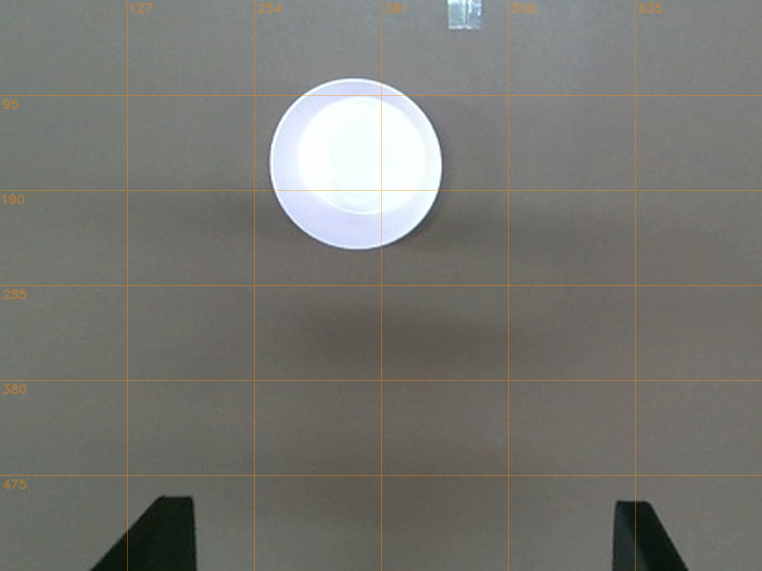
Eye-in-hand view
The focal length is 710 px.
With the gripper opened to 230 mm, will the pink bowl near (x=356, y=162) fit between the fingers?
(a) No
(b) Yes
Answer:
(b)
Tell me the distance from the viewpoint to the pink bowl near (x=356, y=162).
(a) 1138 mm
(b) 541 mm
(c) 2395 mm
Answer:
(b)
